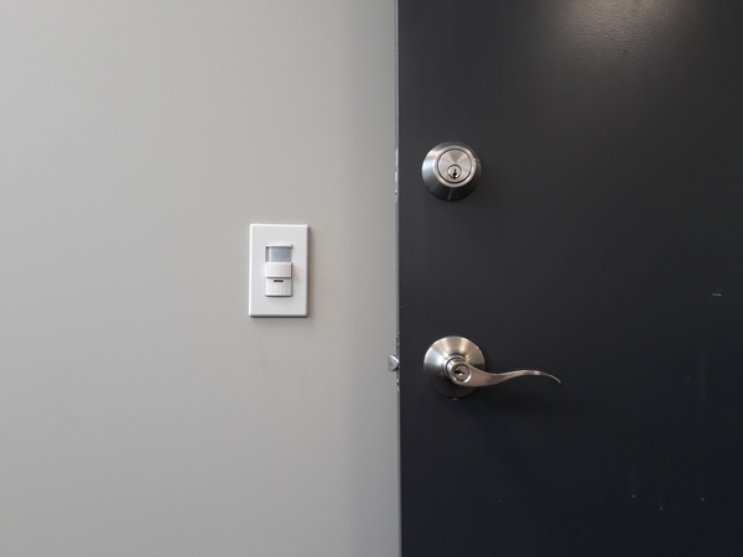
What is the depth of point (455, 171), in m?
0.601
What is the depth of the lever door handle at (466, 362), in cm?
58.2
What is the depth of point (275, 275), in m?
0.730
